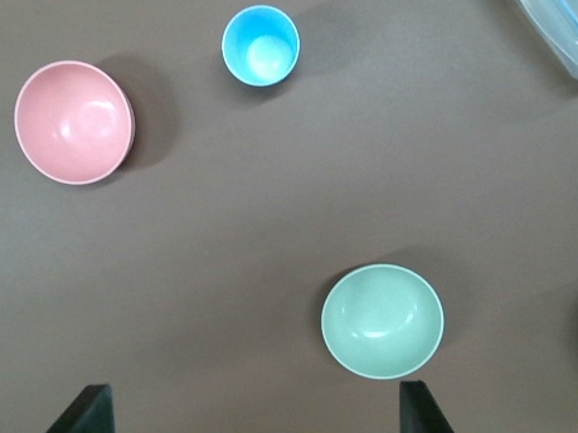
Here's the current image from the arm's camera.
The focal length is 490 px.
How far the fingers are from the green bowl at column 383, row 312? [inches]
17.6
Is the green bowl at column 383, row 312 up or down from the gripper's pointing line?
down
